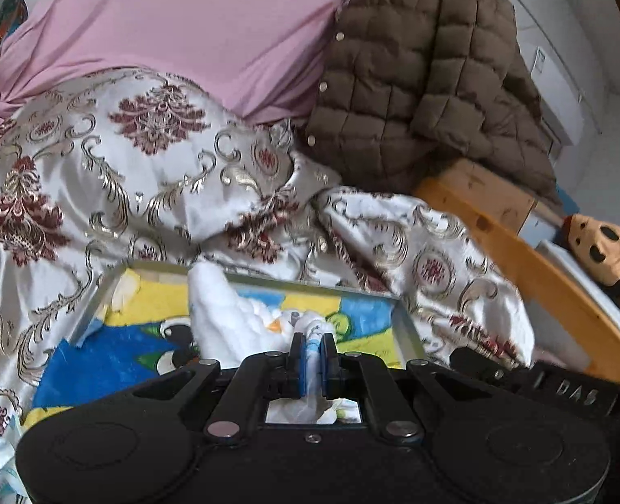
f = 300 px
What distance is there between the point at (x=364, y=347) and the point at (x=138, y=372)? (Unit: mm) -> roughly 252 mm
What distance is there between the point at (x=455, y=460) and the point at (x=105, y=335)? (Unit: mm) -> roughly 332 mm
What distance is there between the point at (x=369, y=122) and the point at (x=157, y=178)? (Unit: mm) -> roughly 447 mm
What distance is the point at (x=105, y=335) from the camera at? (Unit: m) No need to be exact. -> Approximately 0.26 m.
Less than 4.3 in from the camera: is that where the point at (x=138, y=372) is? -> No.
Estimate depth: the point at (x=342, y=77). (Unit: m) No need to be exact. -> The depth is 0.62 m.
